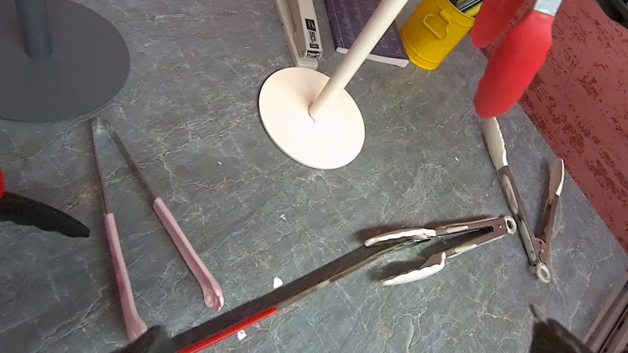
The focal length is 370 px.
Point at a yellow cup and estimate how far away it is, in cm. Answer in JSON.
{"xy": [438, 25], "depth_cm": 57.2}
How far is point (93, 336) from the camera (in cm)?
25.2
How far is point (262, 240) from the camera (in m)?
0.344
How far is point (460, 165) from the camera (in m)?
0.547
